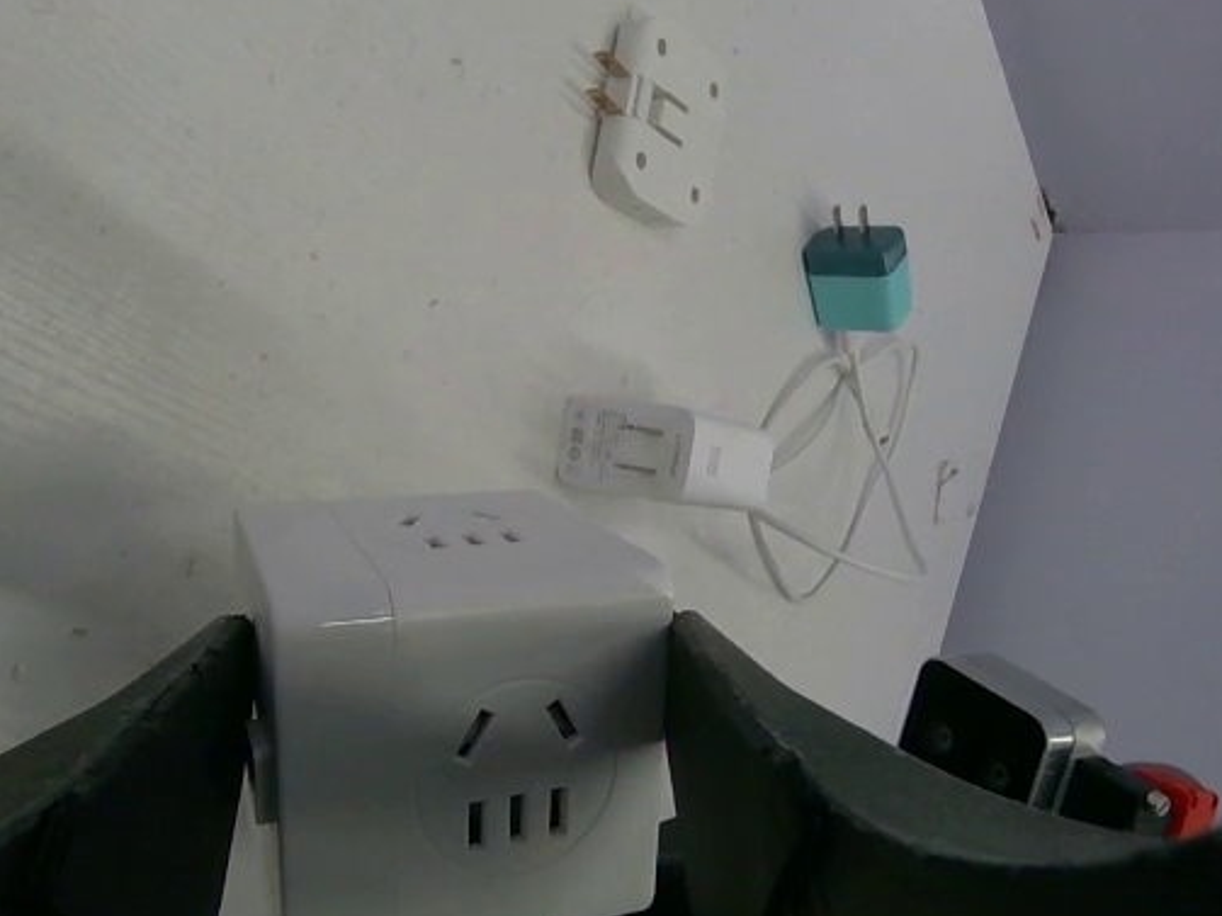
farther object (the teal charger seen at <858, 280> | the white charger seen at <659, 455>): The teal charger
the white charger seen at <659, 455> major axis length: 7.8 centimetres
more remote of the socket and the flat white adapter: The flat white adapter
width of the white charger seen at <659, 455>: 3.1 centimetres
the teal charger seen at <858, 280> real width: 4.7 centimetres
